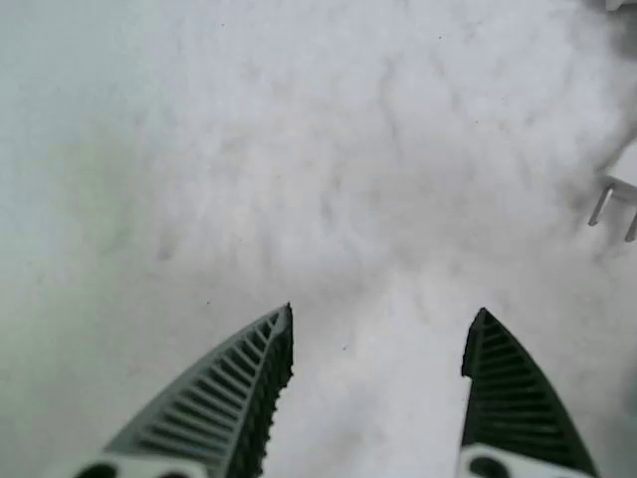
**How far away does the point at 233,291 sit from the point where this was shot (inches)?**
7.0 inches.

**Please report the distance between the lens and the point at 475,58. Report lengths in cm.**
17.3 centimetres.

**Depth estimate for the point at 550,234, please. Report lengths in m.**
0.160 metres.

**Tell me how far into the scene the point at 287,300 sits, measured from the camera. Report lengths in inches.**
6.8 inches.

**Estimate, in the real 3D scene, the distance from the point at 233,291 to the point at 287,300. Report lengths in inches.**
0.9 inches.

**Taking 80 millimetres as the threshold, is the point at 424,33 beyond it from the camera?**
Yes.

